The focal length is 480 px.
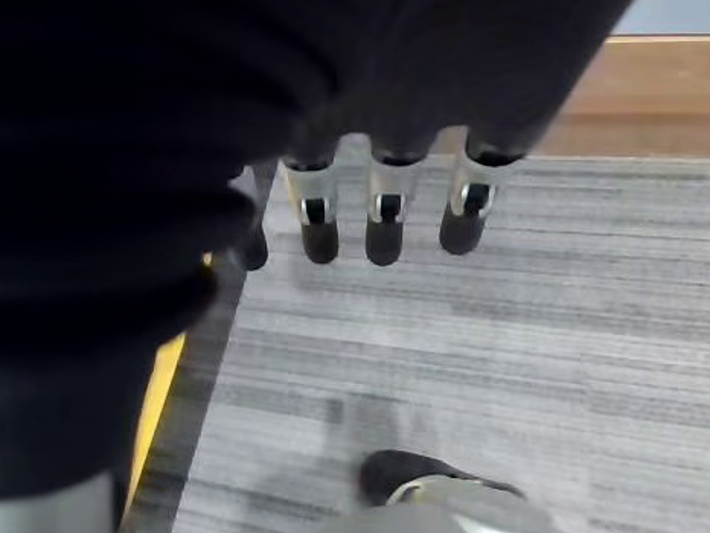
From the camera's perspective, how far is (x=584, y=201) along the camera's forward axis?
0.62 meters

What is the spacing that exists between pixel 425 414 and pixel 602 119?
0.40 m

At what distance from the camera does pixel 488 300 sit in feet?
1.90

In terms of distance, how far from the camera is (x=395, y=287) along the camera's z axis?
1.970ft

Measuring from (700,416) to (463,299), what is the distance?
255mm

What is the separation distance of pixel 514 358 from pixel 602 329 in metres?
0.10

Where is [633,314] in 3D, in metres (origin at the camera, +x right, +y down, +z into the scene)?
(0.306, 0.054, 0.560)

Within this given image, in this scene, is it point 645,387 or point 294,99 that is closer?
point 294,99

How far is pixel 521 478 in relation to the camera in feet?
1.64

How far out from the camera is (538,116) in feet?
0.35

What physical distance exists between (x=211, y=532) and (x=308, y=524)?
4.48 inches

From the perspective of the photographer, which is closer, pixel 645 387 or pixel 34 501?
pixel 34 501

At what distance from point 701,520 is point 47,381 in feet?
1.94

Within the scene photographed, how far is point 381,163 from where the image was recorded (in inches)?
5.35

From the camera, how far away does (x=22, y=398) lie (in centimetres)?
5.7

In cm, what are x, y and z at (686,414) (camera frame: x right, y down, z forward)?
(33.3, 15.1, 51.0)

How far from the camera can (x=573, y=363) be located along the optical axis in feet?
1.77

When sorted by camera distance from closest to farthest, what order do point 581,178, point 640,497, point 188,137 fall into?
point 188,137 < point 640,497 < point 581,178

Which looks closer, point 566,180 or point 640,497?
point 640,497

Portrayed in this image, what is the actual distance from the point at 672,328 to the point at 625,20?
0.32 m

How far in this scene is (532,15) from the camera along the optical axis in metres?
0.08

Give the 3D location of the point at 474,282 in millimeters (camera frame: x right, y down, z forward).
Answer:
(142, 19, 589)

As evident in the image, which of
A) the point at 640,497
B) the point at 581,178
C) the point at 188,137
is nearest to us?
the point at 188,137
